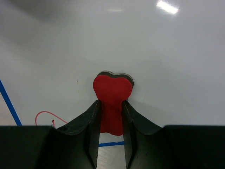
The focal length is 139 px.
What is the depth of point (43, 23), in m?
0.14
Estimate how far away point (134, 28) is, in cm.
13.0
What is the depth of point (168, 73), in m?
0.14
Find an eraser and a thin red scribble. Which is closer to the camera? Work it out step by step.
Eraser: pixel (112, 90), depth: about 13.4 cm
Thin red scribble: pixel (44, 111), depth: about 17.4 cm
Compare the depths: 13.4 < 17.4
Closer: eraser
